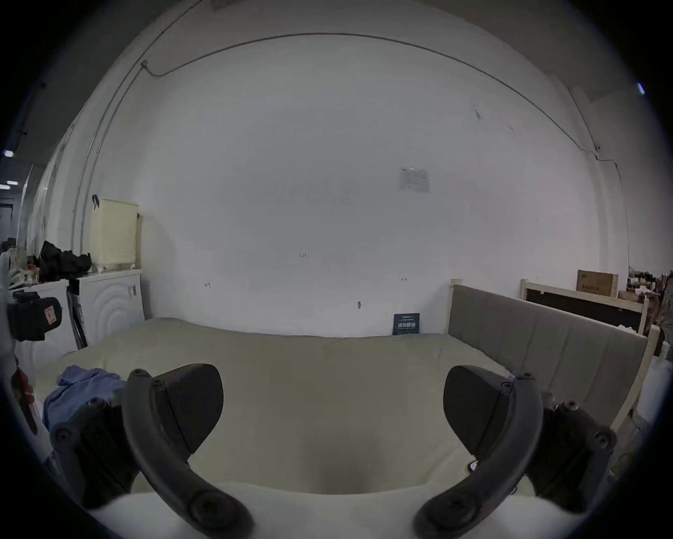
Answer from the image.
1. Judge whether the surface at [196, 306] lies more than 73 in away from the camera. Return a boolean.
false
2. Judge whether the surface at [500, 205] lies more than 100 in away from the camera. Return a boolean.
false
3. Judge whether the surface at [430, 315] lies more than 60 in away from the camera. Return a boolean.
false
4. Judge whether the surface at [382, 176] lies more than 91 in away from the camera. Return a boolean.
false
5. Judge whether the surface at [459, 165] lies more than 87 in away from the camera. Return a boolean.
false
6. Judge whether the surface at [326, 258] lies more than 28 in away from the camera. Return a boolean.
true
